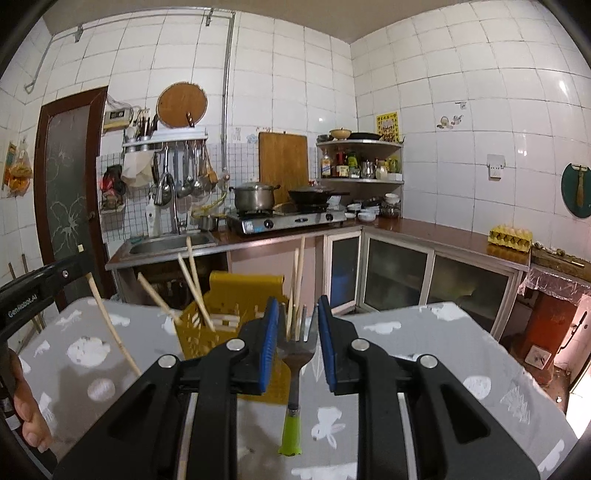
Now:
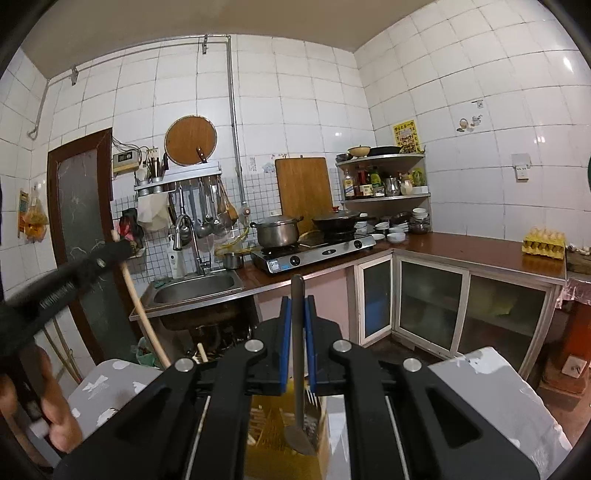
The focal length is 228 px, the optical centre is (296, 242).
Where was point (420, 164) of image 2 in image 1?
[397, 153]
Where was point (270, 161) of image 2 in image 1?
[254, 133]
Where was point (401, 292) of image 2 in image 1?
[367, 268]
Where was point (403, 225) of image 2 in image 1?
[374, 208]
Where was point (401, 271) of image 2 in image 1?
[369, 249]
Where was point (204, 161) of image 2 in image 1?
[192, 125]
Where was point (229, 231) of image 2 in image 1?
[208, 195]
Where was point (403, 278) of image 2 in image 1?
[370, 256]
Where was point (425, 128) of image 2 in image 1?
[407, 121]
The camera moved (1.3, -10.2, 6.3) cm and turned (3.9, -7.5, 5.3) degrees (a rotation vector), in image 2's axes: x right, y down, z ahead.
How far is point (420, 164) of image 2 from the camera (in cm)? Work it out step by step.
Match in image 1: (397, 153)
Lens distortion: too large to triangulate
Depth ~ 158.6 cm
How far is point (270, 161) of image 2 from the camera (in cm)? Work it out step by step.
Match in image 1: (254, 133)
Lens distortion: too large to triangulate
Depth ~ 158.0 cm
